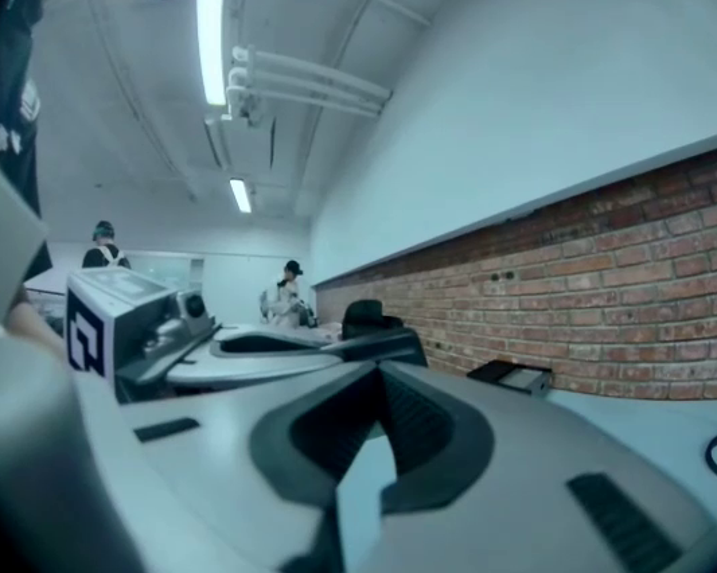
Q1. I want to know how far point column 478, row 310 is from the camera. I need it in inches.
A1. 32.2 in

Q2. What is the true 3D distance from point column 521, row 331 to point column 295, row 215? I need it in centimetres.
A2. 470.5 cm

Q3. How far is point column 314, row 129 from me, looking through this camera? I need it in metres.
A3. 1.935 m

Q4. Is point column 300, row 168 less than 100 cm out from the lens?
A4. no

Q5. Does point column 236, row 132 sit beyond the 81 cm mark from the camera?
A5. yes

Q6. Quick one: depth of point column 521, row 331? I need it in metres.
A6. 0.625 m

